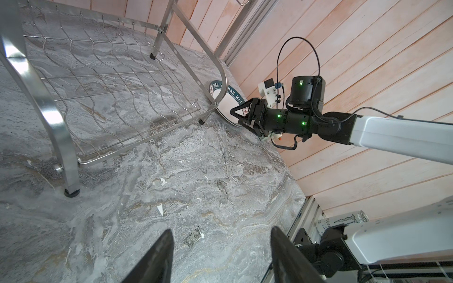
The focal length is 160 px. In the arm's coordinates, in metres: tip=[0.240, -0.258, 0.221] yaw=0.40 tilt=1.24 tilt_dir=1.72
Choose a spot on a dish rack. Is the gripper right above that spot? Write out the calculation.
Dish rack: pixel (140, 86)
Spot straight below the gripper: (133, 268)
Gap right in the picture ≈ -0.095 m (as if seen from straight overhead; perspective puts the point's pixel right of the landing spot)
Gap up in the picture ≈ 0.333 m
Picture right, in the arm's axes = (cos(yaw), sin(yaw)) = (cos(0.40), sin(0.40)) = (0.921, 0.389)
Picture up, in the arm's axes = (-sin(yaw), cos(yaw)) = (-0.389, 0.921)
Move = gap right × picture right + gap up × picture up = -0.095 × (0.921, 0.389) + 0.333 × (-0.389, 0.921) = (-0.217, 0.270) m
Target = tip + move = (0.240, -0.258) + (-0.217, 0.270) = (0.023, 0.012) m
Distance to move = √((-0.217)² + 0.270²) = 0.346 m
Lined up (within 0.02 m)? 0.346 ≥ 0.02, so no
